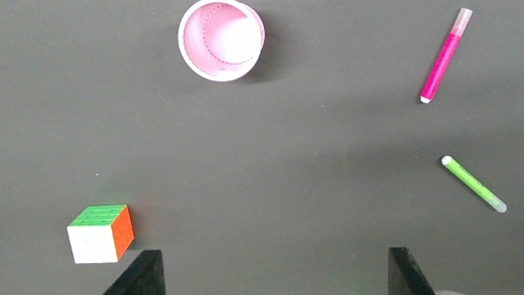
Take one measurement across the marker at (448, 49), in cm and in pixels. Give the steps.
True span ≈ 13.4 cm
Edge pixels: (423, 103), (467, 9)
Span in pixels = sqrt((467 - 423)^2 + (103 - 9)^2) = 104 px
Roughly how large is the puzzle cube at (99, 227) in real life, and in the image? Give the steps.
True span ≈ 8.4 cm
Edge pixels: (98, 205), (102, 263)
Span in pixels = sqrt((102 - 98)^2 + (263 - 205)^2) = 58 px
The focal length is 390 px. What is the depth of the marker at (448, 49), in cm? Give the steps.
Distance = focal length * true span / span in pixels = 390 * 13.4 / 104 = 50.2 cm
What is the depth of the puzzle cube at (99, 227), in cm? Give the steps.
Distance = focal length * true span / span in pixels = 390 * 8.4 / 58 = 56.5 cm
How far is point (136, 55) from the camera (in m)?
0.51
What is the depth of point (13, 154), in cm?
55.0
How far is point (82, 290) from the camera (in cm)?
62.3
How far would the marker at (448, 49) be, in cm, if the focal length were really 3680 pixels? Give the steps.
Distance = focal length * true span / span in pixels = 3680 * 13.4 / 104 = 474.2 cm
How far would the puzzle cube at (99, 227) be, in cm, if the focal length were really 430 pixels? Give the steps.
Distance = focal length * true span / span in pixels = 430 * 8.4 / 58 = 62.3 cm
